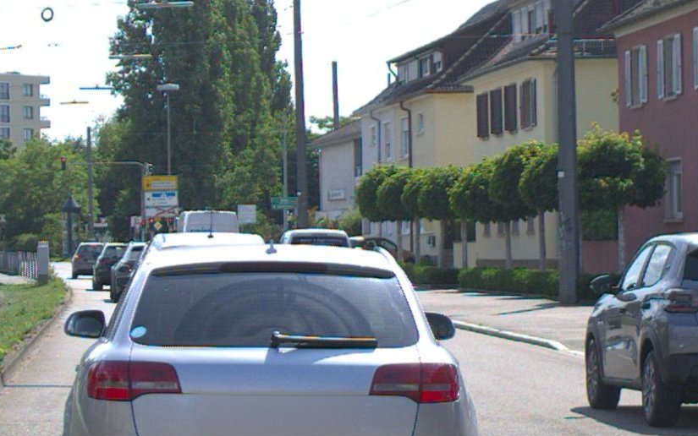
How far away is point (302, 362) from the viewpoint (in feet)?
38.2

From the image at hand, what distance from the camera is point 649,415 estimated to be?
82.2ft

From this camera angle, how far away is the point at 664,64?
73.2 m

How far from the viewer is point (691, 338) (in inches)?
909
